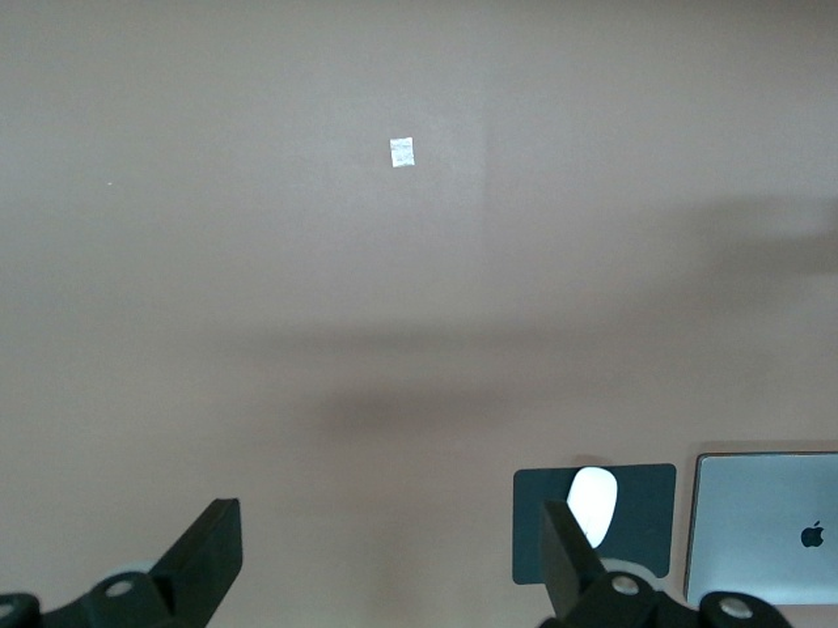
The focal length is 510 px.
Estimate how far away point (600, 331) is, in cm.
60.0
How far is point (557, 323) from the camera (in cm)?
59.7
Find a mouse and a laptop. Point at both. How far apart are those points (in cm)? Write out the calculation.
Mouse: pixel (592, 497), depth ≈ 62.4 cm
Laptop: pixel (764, 529), depth ≈ 64.8 cm
Offset in the image plane ≈ 23.5 cm
Depth offset = 64.8 - 62.4 = 2.4 cm
Straight-line distance = sqrt(offset in the image plane^2 + depth offset^2) = sqrt(23.5^2 + 2.4^2) = 23.6 cm
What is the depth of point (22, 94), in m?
0.534
